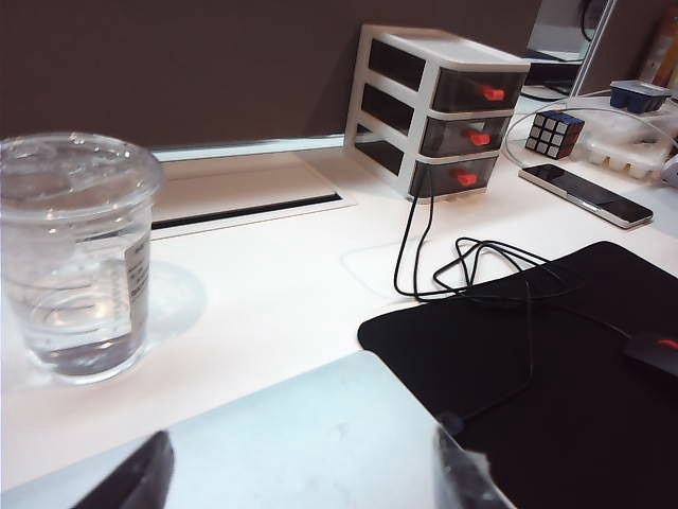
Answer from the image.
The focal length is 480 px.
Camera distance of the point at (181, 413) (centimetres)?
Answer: 27.6 cm.
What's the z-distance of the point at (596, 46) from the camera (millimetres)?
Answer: 862 mm.
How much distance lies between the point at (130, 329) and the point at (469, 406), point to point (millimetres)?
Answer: 213 mm.
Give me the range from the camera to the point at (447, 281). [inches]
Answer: 16.9 in.
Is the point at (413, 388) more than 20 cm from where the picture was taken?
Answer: Yes.
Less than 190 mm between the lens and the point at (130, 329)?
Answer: No.
